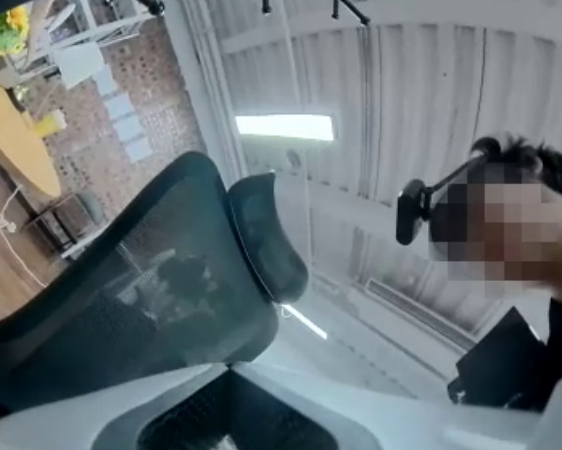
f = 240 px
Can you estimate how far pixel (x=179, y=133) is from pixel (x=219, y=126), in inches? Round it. 20 inches
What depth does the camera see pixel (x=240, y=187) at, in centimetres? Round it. 47 centimetres
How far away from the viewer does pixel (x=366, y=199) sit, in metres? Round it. 2.45 metres
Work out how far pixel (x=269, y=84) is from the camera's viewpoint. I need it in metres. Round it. 2.37 metres
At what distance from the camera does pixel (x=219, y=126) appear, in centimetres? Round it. 281 centimetres
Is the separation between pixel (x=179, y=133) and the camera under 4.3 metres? yep
